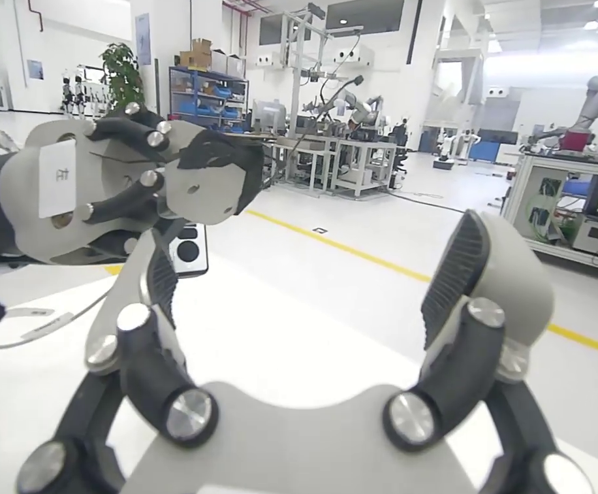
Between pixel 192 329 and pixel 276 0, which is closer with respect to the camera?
pixel 192 329

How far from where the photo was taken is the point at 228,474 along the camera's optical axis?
0.185 ft

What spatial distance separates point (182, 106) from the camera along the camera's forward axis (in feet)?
14.268

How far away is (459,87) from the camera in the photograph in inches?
216.39

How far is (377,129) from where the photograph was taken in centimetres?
380.8

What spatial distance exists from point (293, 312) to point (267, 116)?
4174 millimetres

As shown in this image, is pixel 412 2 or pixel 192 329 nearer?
pixel 192 329

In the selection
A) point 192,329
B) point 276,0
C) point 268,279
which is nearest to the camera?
point 192,329

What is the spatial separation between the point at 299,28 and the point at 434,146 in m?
3.959

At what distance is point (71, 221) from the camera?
0.459 ft

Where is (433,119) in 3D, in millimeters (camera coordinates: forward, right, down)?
(5773, 2851, -2725)

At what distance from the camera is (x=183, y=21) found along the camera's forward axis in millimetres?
3926

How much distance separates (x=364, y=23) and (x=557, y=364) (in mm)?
6814

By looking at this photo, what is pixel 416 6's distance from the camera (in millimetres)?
5142

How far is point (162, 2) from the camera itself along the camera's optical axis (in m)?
3.690

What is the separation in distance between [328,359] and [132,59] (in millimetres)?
5512

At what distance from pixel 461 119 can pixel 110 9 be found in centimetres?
745.6

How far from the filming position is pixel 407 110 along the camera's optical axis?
577.5 cm

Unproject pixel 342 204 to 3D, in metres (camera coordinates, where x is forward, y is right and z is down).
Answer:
(3.663, 0.557, -0.563)

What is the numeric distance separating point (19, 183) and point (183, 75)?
508.6 cm

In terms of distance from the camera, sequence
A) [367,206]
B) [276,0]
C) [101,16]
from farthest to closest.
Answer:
1. [276,0]
2. [101,16]
3. [367,206]

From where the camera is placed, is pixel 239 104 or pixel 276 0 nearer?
pixel 239 104

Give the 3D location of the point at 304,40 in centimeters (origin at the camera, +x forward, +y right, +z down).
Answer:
(368.2, 8.2, -287.9)
